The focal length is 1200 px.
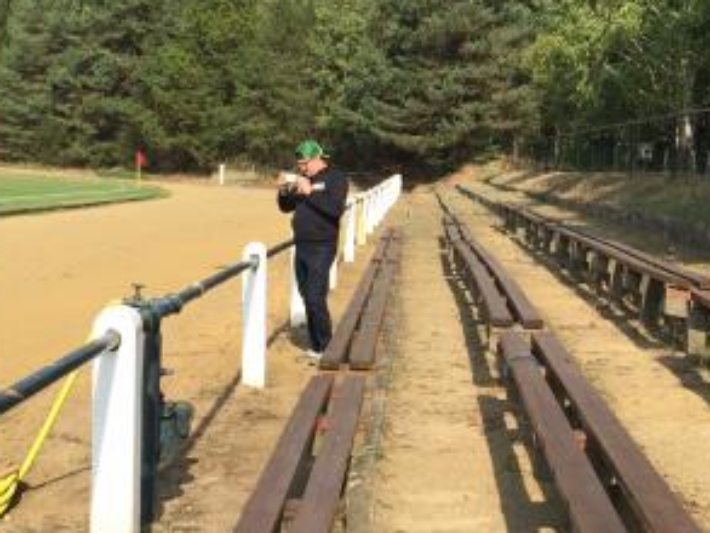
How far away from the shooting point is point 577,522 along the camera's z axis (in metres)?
3.73

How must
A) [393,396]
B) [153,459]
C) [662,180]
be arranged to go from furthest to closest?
[662,180] > [393,396] > [153,459]

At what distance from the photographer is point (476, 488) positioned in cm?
566

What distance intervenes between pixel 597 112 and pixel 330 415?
4332 centimetres

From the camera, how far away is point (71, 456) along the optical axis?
22.1 ft

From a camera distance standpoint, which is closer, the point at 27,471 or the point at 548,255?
the point at 27,471

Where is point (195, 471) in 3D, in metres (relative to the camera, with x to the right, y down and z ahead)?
(-0.81, 1.05, 6.26)

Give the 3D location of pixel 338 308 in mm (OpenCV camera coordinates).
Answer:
(-167, 441, 12517)

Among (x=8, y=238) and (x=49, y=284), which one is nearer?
(x=49, y=284)

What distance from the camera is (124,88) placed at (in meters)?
76.1

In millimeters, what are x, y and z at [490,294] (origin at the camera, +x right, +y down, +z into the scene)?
(1187, 243, 10457)

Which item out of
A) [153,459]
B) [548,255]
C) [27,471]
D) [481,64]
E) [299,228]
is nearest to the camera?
[153,459]

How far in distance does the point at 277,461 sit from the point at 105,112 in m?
72.2

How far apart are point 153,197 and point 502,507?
40.5m

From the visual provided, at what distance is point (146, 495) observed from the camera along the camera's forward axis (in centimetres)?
513

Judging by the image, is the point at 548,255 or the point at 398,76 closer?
the point at 548,255

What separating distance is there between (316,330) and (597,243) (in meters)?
5.69

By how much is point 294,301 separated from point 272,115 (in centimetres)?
6064

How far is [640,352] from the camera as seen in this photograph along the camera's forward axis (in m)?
9.43

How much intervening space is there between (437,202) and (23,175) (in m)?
28.6

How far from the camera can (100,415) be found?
4646 mm

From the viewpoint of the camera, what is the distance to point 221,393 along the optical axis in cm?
822

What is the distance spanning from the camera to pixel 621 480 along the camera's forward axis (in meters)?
4.15
